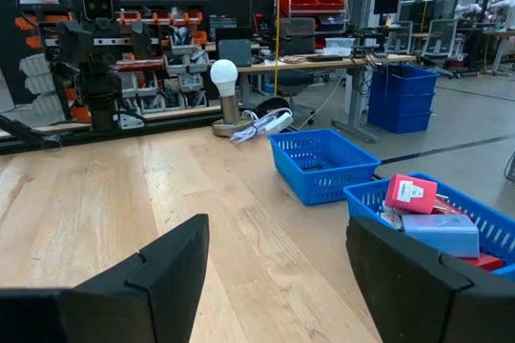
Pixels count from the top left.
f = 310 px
the red block @ (410, 193) horizontal offset from tool tip (inches)	right: 5.9
the light blue block @ (436, 229) target offset from the gripper tips (inches)	right: 6.0, then down: 3.2, then forward: 5.3
fingertip plane to the red block @ (410, 193) (inches)	7.1
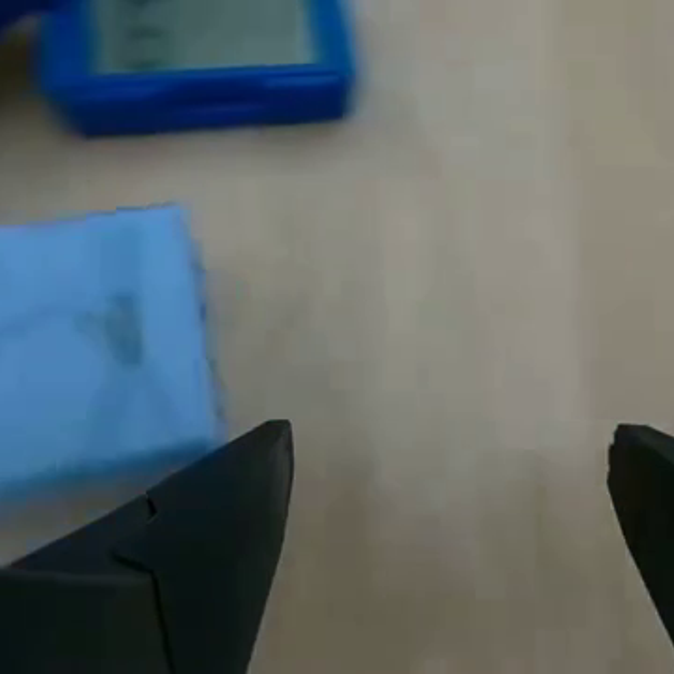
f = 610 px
the light blue block @ (4, 354) horizontal offset from tool tip (inches)	left: 2.8
